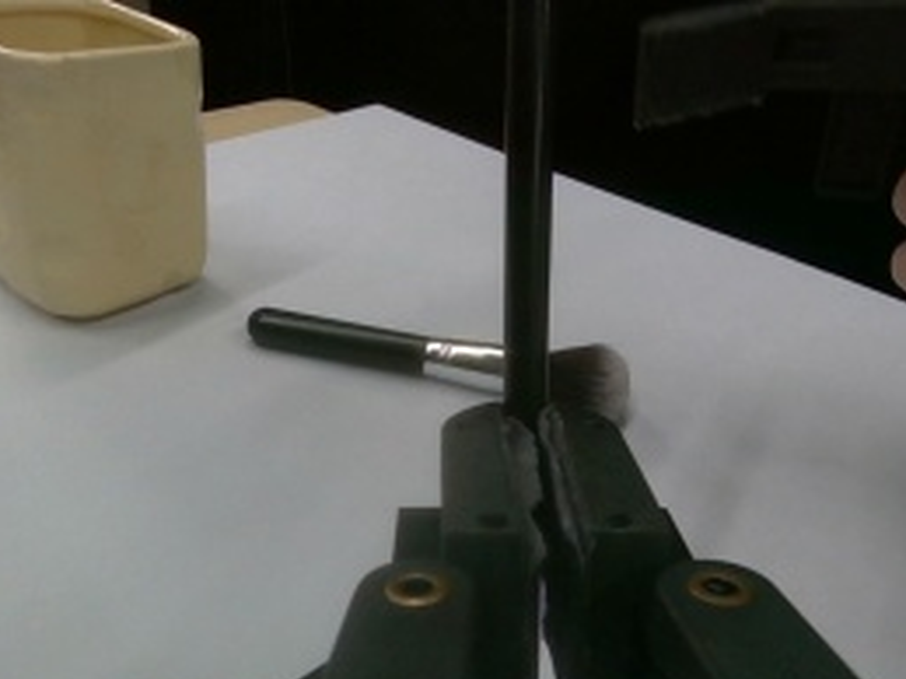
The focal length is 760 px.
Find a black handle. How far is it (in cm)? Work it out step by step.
Position in the image: (376, 348)
Opposite edges: (248, 324), (420, 356)
Size in the image = sqrt((420 - 248)^2 + (356 - 324)^2) = 175 px
Actual size: about 7.5 cm
Distance = focal length * actual size / size in the image = 760 * 7.5 / 175 = 32.6 cm
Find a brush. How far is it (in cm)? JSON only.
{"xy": [589, 369], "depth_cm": 31.4}
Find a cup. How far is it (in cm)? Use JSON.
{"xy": [61, 78], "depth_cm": 26.0}
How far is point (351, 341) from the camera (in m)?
0.323
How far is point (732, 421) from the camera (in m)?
0.342
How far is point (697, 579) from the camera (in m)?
0.072
